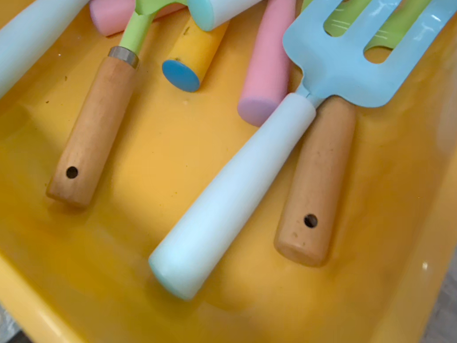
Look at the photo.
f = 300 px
Prompt: Sideways bump of the glossy pale blue rake located at (341, 66) with the gripper: trailing edge is left or right, camera view? Format: JSON
Response: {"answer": "left"}

Prompt: Which appears later when sweeping across the photo from right to left, the glossy pale blue rake located at (341, 66) or the wooden handles located at (97, 130)? Format: JSON
Response: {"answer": "the wooden handles"}

Prompt: If this picture were rotated 90 degrees clockwise, which of the wooden handles located at (97, 130) or the glossy pale blue rake located at (341, 66) would be further left? Format: JSON
Response: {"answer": "the wooden handles"}

